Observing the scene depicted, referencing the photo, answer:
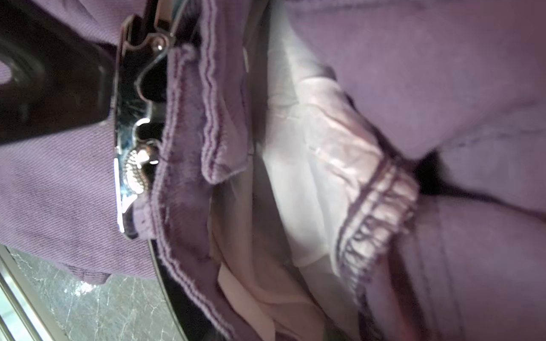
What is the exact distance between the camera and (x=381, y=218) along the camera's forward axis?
0.07 meters

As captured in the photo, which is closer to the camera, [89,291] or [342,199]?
[342,199]

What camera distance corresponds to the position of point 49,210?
0.571 feet

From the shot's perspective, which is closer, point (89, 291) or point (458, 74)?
point (458, 74)

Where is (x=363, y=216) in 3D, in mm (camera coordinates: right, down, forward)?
(23, 11, 72)

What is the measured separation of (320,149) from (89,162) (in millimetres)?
141

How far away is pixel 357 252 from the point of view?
0.241 ft

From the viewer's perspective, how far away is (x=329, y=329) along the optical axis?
0.09 meters

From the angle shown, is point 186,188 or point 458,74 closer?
point 458,74

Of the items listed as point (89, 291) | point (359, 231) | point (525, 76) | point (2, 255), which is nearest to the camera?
point (525, 76)

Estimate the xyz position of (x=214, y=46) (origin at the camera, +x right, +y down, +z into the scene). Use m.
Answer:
(-0.015, -0.030, 0.077)

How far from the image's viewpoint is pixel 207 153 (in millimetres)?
80

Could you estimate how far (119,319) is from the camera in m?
0.19

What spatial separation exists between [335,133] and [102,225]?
6.12 inches

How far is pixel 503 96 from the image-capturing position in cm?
5.4

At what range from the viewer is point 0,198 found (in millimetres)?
178

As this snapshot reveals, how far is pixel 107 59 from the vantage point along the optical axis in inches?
2.96

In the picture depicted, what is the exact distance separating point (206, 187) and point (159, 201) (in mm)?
14

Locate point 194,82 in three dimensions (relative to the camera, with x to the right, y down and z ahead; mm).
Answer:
(-22, -23, 82)

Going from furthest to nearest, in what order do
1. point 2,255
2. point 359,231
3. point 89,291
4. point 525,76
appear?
1. point 2,255
2. point 89,291
3. point 359,231
4. point 525,76

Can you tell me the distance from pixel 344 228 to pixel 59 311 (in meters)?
0.25

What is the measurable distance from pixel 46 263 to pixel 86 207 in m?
0.10
